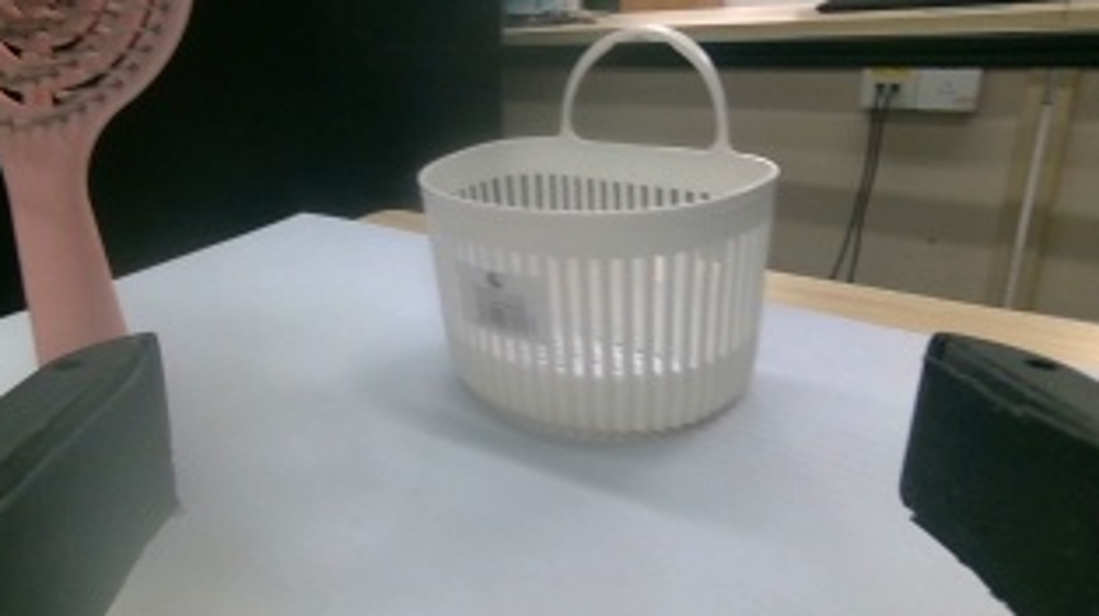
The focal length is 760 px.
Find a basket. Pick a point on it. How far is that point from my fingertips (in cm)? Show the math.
Where the fingertips would meet: pixel (524, 351), depth ≈ 11.2 cm
Basket: pixel (596, 236), depth ≈ 27.8 cm
Ahead = object depth - fingertip depth = 27.8 - 11.2 = 16.6 cm
Right of the fingertips ≈ 4.0 cm
Down from the fingertips ≈ -3.2 cm
Total distance = sqrt(ahead^2 + right^2 + down^2) = sqrt(16.6^2 + 4.0^2 + (-3.2)^2) = 17.4 cm
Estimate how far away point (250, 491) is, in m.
0.31
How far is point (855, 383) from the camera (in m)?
0.34
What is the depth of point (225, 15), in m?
1.28
